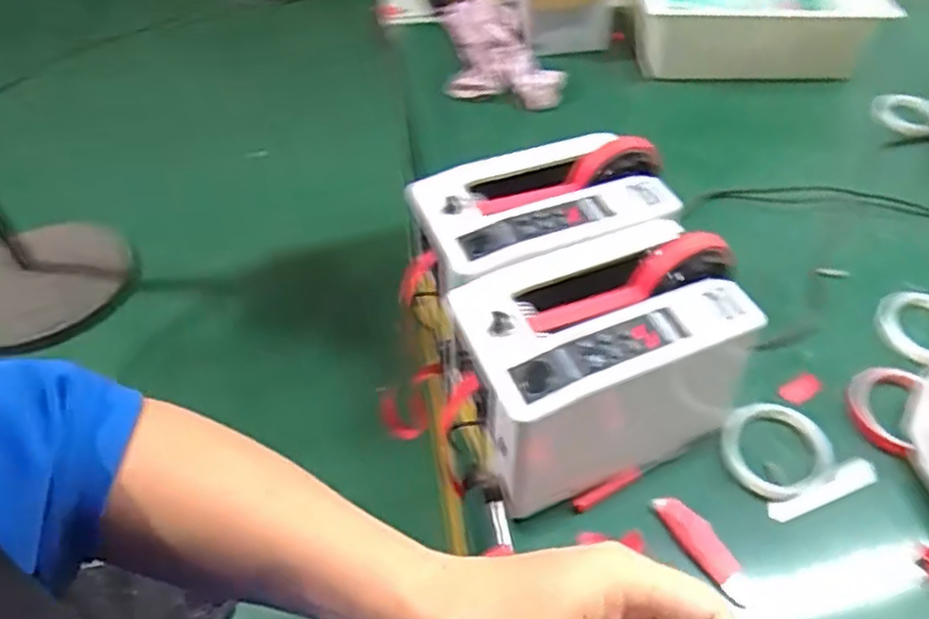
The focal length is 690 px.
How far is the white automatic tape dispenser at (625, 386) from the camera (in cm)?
57.7
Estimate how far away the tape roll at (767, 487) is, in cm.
60.5
